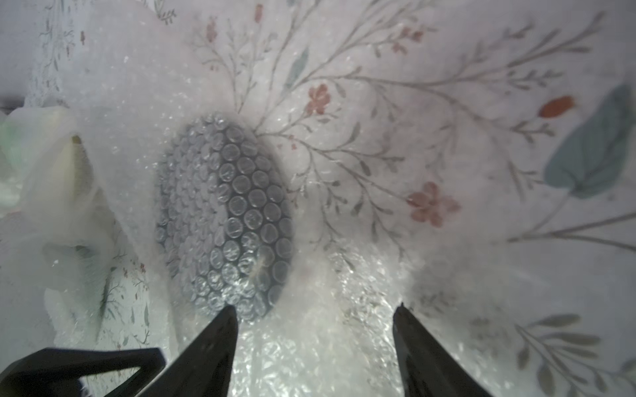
Relative to the spot at <455, 235>, how far back does the spot at <371, 303> sit? Report lengths in mm. Reply in plain English.
The spot at <371, 303> sits 23 millimetres further back.

Relative to the spot at <535, 110>, how far back does the spot at <332, 153> sit? Report lengths in mm. Reply in plain English.
The spot at <332, 153> sits 43 millimetres further back.

Relative to the spot at <535, 280>, how far back does the spot at <276, 68> sit? Report lengths in mm. Reply in plain English.
The spot at <276, 68> sits 53 millimetres further back.

How far does the spot at <544, 74> lie from the point of view of this shot? Report lengths in mm. Reply in plain English.
Around 76 millimetres.

